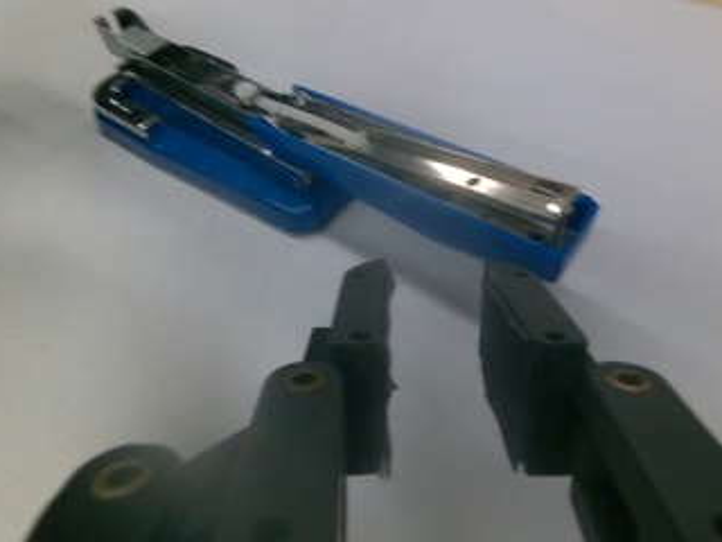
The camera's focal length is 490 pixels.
If I drew a straight line from the spot at pixel (441, 380) to the spot at pixel (113, 502), how long would it be? Answer in mm. Just the number.
=> 96
How far into the scene is the spot at pixel (441, 380), counting from the camera? Answer in mm. Just the number.
=> 138
In this picture, how far from the camera is the spot at pixel (411, 260)? Answer in mm. Just the number.
=> 164
Tell me the distance from the viewpoint to the spot at pixel (210, 274). Answer in mm. Just the number.
=> 172
Need depth of the spot at pixel (113, 502) from the camera. Answer in mm. Just the number.
=> 56
How far would I have to move to get from the spot at pixel (197, 251) to the spot at pixel (486, 95) in a straight line? Answer in mm. Just the number.
=> 138
